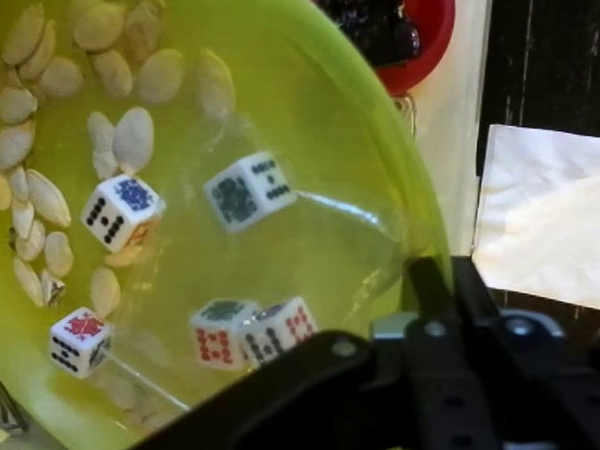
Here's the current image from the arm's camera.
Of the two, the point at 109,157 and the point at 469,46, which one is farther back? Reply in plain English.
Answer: Farther: the point at 469,46
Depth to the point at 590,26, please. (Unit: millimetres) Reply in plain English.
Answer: Somewhere near 535 mm.
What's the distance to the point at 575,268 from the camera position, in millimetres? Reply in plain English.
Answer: Somewhere near 603 mm.
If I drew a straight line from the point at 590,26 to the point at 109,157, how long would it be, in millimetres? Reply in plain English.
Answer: Roughly 463 mm in a straight line.
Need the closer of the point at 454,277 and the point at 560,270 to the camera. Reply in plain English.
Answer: The point at 454,277 is closer.
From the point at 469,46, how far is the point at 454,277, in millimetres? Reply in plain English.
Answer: Approximately 378 mm.
